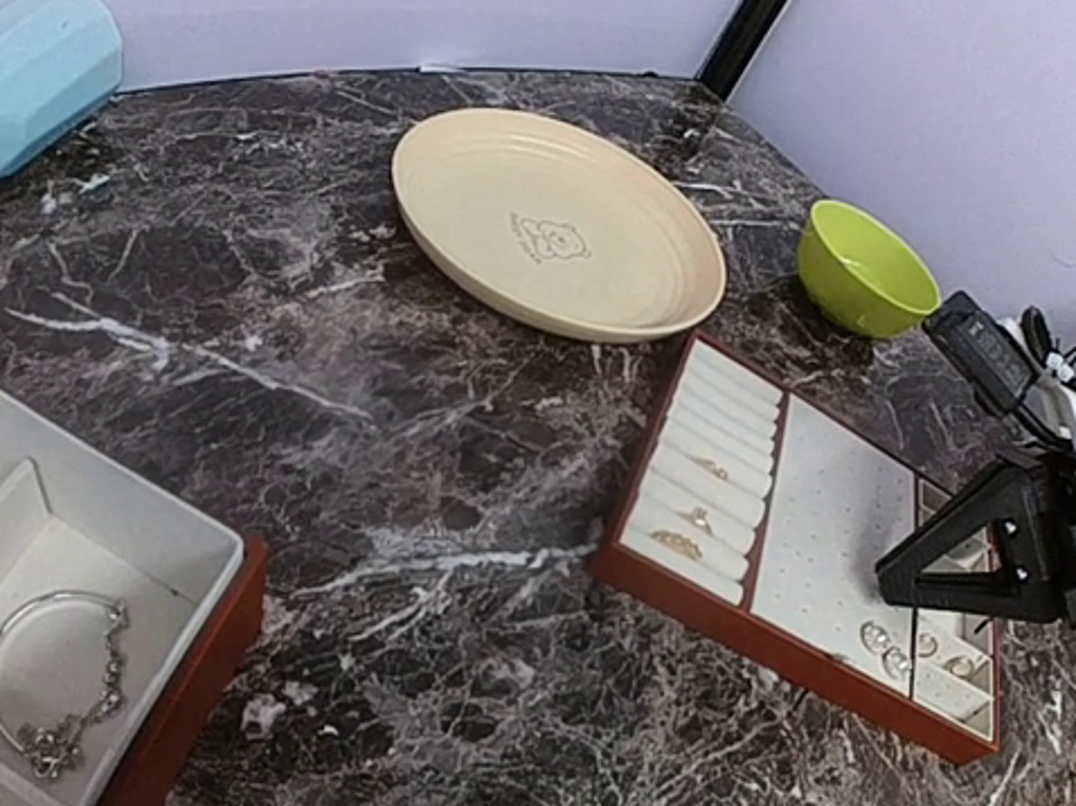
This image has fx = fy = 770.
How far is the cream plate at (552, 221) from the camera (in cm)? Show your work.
Physical size ≈ 19.6 cm
Opposite edges: (394, 153), (719, 303)
Apparent size = sqrt((719 - 394)^2 + (303 - 153)^2) = 358 px
Depth = focal length * physical size / apparent size = 770 * 19.6 / 358 = 42.2 cm
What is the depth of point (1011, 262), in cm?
61.2
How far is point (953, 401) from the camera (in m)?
0.521
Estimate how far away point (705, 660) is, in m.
0.304
